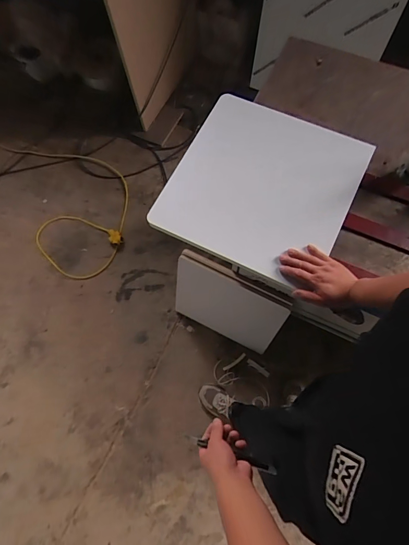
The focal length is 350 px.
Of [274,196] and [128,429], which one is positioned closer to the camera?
[274,196]

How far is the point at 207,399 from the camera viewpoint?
4.639ft

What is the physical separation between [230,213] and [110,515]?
49.21 inches

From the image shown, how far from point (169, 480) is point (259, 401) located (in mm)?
473

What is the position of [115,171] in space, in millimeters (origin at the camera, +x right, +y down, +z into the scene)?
(-495, -558, 1921)

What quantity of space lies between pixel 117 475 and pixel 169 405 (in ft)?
1.06

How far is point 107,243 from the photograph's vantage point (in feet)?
5.73

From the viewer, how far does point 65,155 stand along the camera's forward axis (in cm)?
194.0

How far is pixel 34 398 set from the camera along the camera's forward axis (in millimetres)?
1489

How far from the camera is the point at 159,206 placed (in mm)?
856

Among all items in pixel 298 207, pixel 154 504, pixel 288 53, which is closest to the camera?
pixel 298 207

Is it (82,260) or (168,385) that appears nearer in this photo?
(168,385)

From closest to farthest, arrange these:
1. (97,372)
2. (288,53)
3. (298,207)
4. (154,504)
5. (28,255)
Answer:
(298,207), (288,53), (154,504), (97,372), (28,255)

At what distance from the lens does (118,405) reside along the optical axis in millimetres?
1505

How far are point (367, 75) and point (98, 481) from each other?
1744mm

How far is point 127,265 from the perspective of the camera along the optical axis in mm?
1710

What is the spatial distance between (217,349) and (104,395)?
1.745ft

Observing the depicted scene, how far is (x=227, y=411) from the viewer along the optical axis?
136.9 cm

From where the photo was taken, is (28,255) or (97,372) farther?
(28,255)

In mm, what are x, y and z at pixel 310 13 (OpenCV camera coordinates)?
(537, -1319, 1766)

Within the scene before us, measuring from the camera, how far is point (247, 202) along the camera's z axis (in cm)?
88.9

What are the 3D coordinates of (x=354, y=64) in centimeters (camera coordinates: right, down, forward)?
(46.5, -64.4, 107.7)

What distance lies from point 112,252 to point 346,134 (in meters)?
1.18
